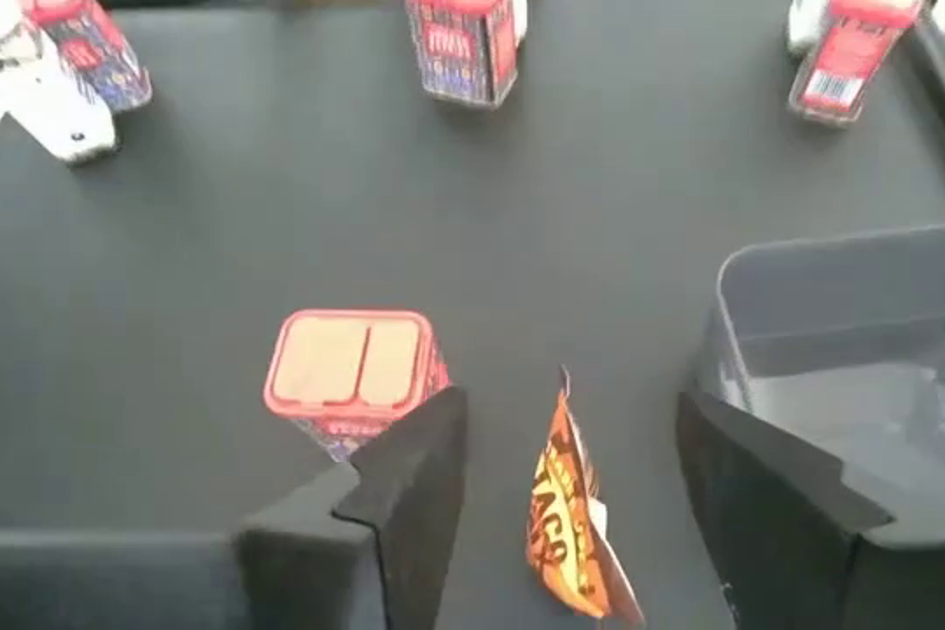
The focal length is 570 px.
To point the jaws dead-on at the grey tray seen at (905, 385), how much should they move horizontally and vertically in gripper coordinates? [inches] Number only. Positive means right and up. (7.7, -3.3)
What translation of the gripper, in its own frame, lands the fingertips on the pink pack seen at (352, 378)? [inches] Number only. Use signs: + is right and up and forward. (-3.1, -1.9, 4.3)
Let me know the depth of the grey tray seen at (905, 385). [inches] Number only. 11.9
